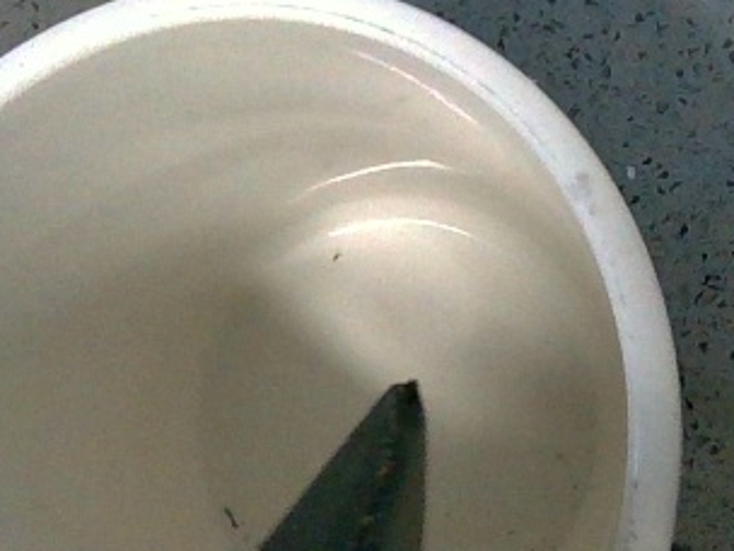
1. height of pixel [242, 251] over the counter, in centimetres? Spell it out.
two centimetres
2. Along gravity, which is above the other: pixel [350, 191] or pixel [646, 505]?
pixel [646, 505]
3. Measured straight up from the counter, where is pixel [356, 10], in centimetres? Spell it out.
nine centimetres
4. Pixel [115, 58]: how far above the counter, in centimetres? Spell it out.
eight centimetres
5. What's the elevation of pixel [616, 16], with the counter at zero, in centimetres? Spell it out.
zero centimetres
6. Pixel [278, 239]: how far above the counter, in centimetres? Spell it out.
two centimetres
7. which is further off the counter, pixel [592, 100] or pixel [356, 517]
pixel [356, 517]
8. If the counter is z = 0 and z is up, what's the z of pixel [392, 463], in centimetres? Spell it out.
nine centimetres
